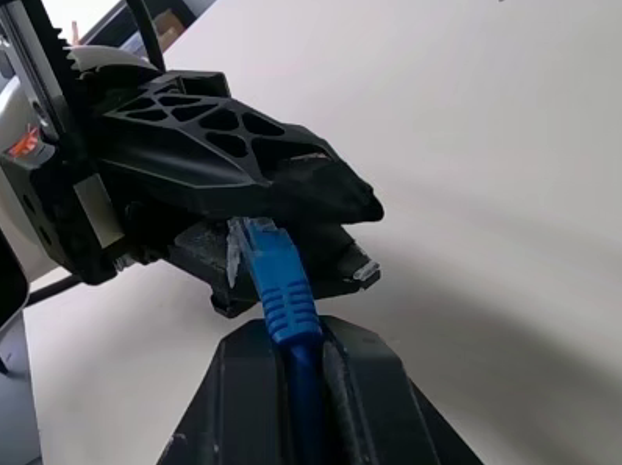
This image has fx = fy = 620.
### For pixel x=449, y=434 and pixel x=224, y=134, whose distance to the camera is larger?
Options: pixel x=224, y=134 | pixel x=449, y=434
pixel x=224, y=134

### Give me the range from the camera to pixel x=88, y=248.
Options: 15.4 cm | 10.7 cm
15.4 cm

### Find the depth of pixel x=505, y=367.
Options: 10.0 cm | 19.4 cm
19.4 cm

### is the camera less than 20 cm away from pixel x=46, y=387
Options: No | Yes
No

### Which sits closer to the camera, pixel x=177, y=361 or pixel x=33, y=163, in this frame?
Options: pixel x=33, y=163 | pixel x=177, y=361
pixel x=33, y=163

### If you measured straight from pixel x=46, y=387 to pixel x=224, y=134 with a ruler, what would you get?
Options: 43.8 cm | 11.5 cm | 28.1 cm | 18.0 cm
28.1 cm

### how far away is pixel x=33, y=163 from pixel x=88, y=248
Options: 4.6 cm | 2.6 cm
2.6 cm

